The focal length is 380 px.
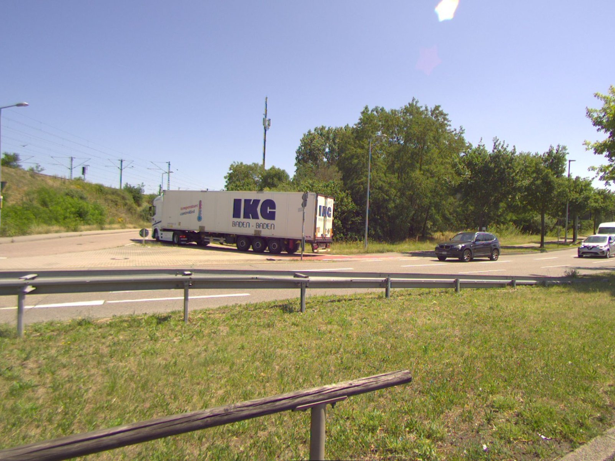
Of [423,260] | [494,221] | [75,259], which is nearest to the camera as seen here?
[75,259]

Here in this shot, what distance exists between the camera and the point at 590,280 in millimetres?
10519

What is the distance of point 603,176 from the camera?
40.0ft

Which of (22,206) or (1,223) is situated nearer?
(1,223)

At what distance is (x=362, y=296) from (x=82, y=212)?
43.0 metres

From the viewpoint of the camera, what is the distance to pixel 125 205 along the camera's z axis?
196 feet

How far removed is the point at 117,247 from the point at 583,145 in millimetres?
23637

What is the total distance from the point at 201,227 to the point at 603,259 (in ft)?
83.2

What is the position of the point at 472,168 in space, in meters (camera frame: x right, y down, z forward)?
(12.54, -4.49, 28.10)

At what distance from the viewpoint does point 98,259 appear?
55.5 ft

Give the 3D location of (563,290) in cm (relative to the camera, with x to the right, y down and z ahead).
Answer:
(612, 138, 871)

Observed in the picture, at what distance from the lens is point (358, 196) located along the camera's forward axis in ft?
120

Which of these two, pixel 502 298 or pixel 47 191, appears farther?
pixel 47 191

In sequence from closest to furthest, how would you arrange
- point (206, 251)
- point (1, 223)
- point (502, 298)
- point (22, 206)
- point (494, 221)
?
point (502, 298), point (206, 251), point (1, 223), point (22, 206), point (494, 221)

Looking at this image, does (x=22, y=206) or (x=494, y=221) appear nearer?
(x=22, y=206)

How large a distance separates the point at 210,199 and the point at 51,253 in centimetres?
1058

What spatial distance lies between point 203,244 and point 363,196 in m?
15.5

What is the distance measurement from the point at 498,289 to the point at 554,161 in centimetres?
3143

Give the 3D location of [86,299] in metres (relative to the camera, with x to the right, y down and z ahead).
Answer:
(-4.54, 1.37, 8.05)

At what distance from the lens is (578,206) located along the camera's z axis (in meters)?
39.4

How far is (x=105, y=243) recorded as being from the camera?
25.9 metres

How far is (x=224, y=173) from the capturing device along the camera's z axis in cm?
5190

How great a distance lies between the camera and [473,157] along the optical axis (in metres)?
27.7
